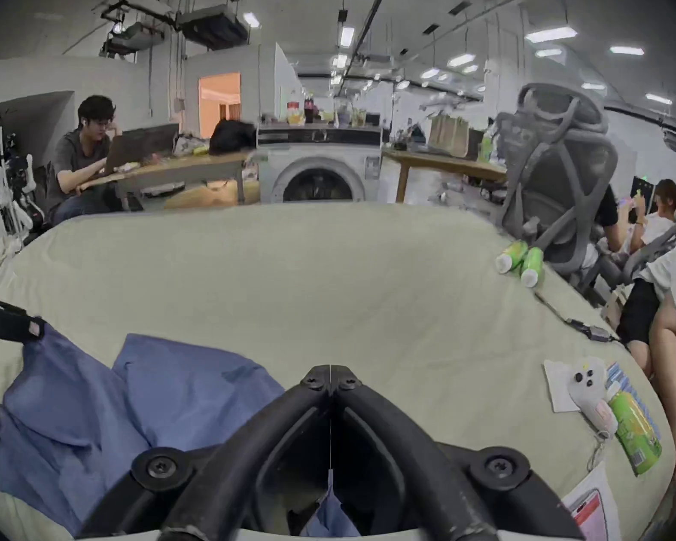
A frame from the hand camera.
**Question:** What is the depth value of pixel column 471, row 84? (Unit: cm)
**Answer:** 515.9 cm.

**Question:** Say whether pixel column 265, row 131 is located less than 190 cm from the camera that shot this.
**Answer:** Yes.

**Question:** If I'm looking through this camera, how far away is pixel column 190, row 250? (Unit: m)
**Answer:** 0.502 m.

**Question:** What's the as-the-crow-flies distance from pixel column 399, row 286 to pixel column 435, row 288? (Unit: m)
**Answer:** 0.068 m.

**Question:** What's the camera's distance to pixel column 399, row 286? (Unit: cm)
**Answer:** 41.9 cm.

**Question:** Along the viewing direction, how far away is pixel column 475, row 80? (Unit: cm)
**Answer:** 500.8 cm.

